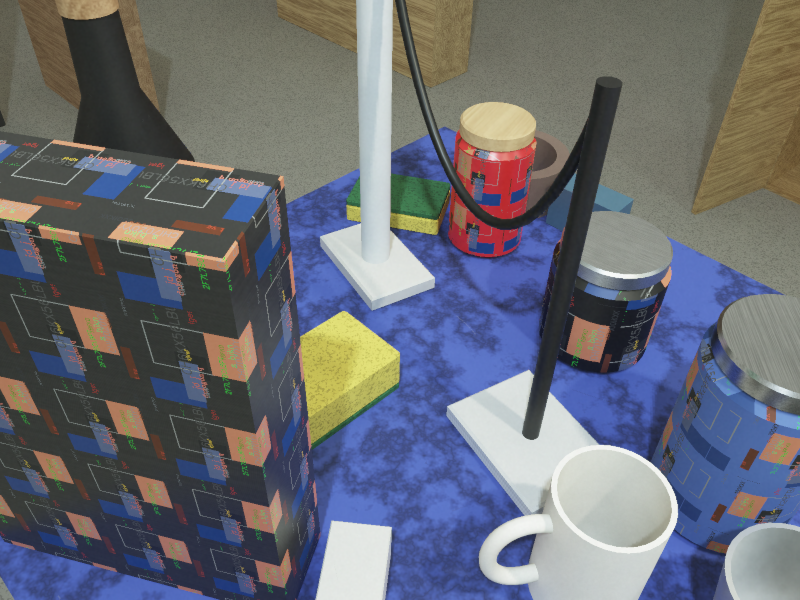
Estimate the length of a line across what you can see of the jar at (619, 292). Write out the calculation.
Physical span ≈ 12.3 cm
Endpoints: (601, 371), (638, 217)
Span in pixels = √((638 − 601)² + (371 − 217)²) = 158 px
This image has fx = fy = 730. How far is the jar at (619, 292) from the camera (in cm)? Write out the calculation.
Depth = focal length × physical span / span in pixels = 730 × 12.3 / 158 = 56.8 cm
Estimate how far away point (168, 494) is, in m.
0.37
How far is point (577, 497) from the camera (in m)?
0.44
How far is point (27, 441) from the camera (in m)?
0.37
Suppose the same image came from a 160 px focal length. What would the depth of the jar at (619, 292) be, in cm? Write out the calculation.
Depth = focal length × physical span / span in pixels = 160 × 12.3 / 158 = 12.5 cm
